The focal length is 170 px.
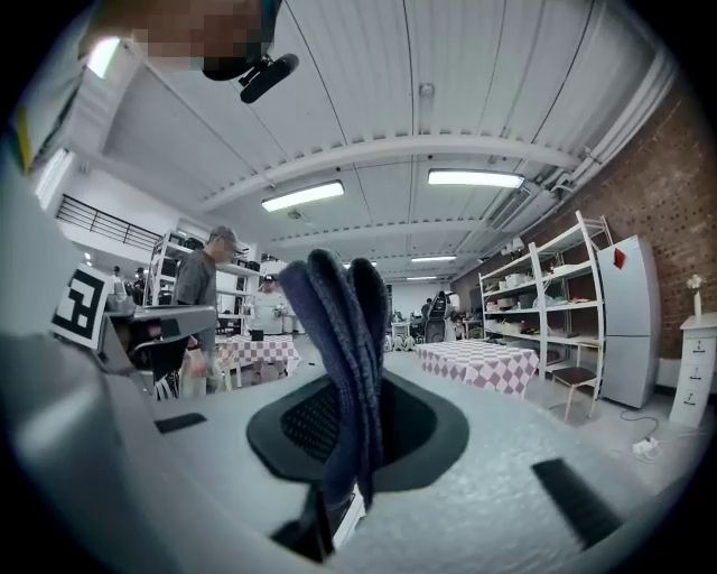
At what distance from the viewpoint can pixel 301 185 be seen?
7.143ft

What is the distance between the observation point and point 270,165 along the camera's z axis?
1.747 m

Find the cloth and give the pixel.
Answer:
(340, 318)

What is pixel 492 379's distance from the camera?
731 millimetres

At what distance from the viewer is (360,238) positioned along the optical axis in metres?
3.719

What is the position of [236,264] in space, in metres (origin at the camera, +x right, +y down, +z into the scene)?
(-2.230, -0.325, 2.635)

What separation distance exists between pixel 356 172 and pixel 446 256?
3.349m

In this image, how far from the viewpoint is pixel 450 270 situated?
16.131 ft

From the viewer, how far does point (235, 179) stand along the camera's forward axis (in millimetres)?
1862

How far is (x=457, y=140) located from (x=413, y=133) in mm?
473

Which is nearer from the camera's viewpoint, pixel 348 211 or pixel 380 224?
pixel 348 211

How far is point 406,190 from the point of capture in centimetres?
235.2

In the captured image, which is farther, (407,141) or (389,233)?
(389,233)

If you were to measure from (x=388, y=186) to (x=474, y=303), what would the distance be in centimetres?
428.9

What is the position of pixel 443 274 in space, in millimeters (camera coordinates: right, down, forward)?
(2627, -251, 5019)

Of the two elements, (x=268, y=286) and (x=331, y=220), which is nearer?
(x=268, y=286)

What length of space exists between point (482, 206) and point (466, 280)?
2.939 m

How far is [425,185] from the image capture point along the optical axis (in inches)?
87.82
